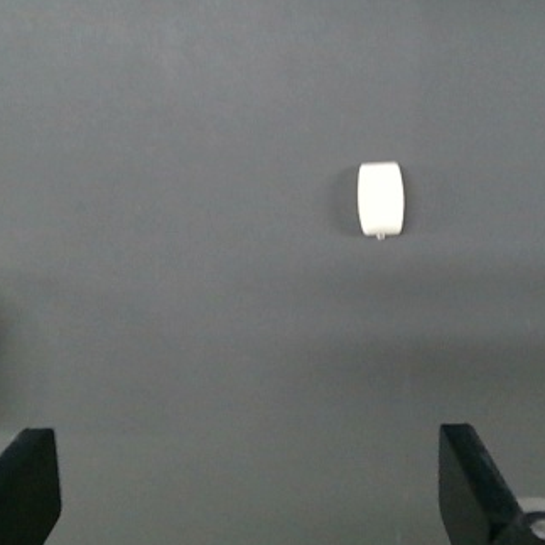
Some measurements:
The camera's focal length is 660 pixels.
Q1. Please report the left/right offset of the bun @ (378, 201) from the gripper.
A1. 8.3 cm to the right

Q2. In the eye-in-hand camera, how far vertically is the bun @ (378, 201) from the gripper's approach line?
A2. 4.4 cm up

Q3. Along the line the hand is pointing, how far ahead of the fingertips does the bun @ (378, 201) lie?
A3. 39.8 cm

